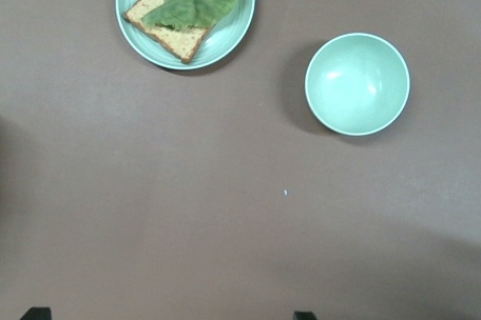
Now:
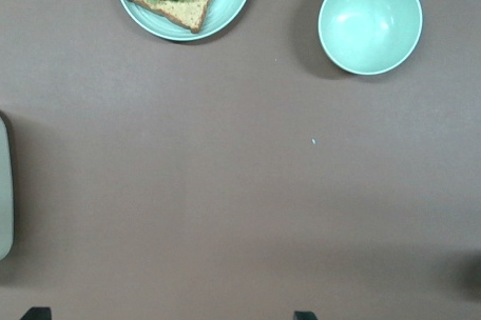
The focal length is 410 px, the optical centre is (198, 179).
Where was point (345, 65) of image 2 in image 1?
[328, 122]
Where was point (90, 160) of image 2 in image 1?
[57, 170]
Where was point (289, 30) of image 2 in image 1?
[279, 77]
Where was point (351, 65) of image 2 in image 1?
[334, 123]
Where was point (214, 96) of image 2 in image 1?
[193, 128]
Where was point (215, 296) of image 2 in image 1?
out of view
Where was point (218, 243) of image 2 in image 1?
[171, 279]
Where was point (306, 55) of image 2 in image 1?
[291, 105]
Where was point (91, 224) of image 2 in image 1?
[44, 235]
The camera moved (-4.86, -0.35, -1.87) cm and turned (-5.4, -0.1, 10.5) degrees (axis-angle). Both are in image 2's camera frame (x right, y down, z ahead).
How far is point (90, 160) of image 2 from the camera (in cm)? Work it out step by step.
Same point in image 1: (57, 170)
Lens distortion: small
With the camera's turn undone = (57, 170) rotated by (5.4, 0.1, -10.5) degrees = (54, 157)
Parallax in x = 54 − 90 = -36 px
Pixels from centre = 54 − 198 = -144 px
Depth = (focal length × move right − pixels from centre × move ahead) ÷ parallax = (410 × (-4.86) − (-144) × (-1.87)) ÷ (-36) = (-1992.6 − 269.28) ÷ (-36) = -2261.88 ÷ (-36) = 62.8 cm
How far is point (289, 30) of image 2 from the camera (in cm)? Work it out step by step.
Same point in image 1: (279, 77)
Lens distortion: small
With the camera's turn undone = (279, 77) rotated by (5.4, 0.1, -10.5) degrees = (258, 21)
Parallax in x = 258 − 289 = -31 px
Pixels from centre = 258 − 198 = 60 px
Depth = (focal length × move right − pixels from centre × move ahead) ÷ parallax = (410 × (-4.86) − 60 × (-1.87)) ÷ (-31) = (-1992.6 − (-112.2)) ÷ (-31) = -1880.4 ÷ (-31) = 60.7 cm
